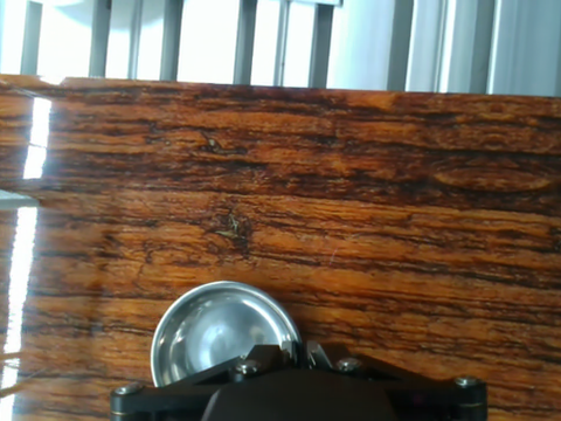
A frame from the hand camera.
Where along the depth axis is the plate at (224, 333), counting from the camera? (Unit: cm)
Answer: 25.6 cm
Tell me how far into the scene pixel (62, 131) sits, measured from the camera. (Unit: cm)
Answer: 29.6 cm
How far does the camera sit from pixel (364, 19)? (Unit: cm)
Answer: 26.7 cm
